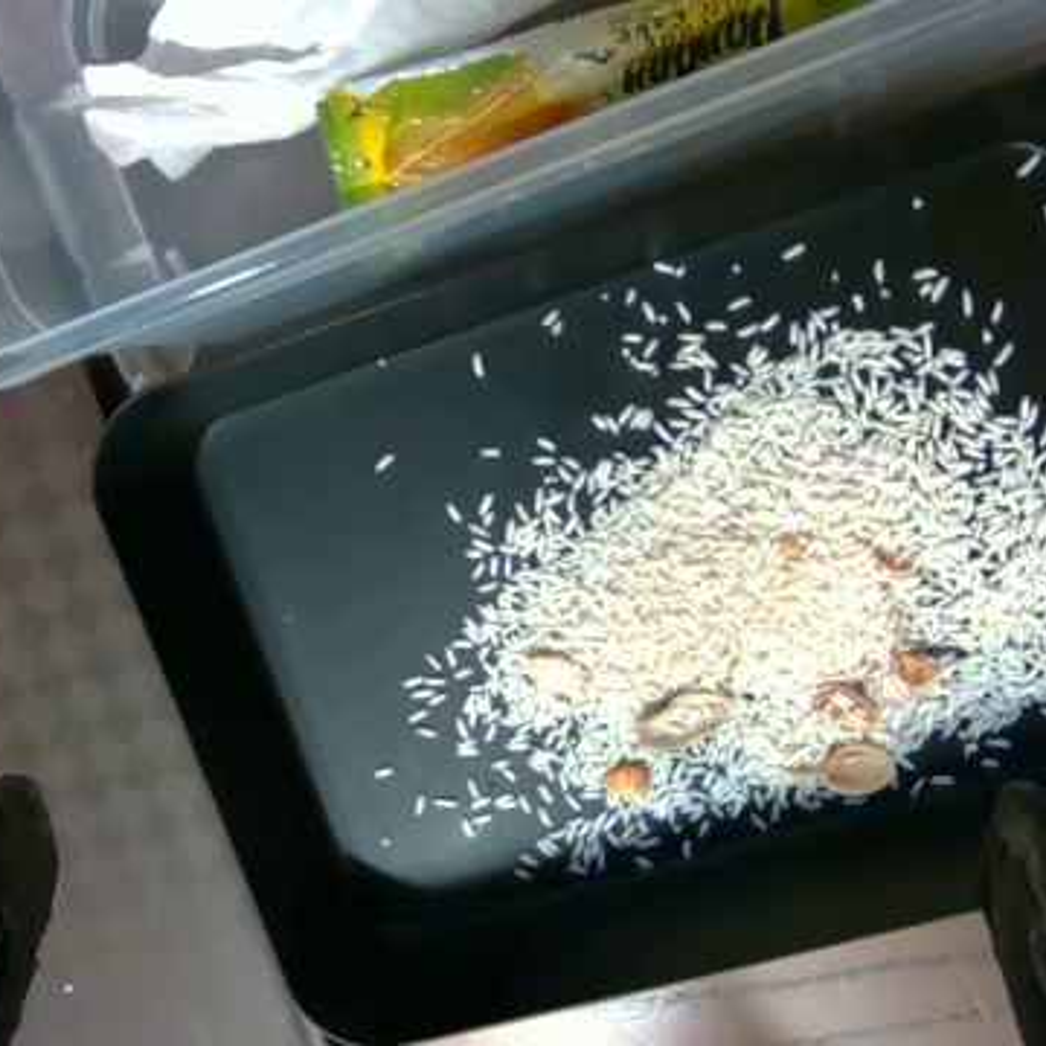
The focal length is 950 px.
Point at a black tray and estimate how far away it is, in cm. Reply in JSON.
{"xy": [428, 954], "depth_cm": 28.4}
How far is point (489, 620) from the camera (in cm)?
27.2
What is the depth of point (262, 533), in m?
0.28
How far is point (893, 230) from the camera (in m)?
0.24
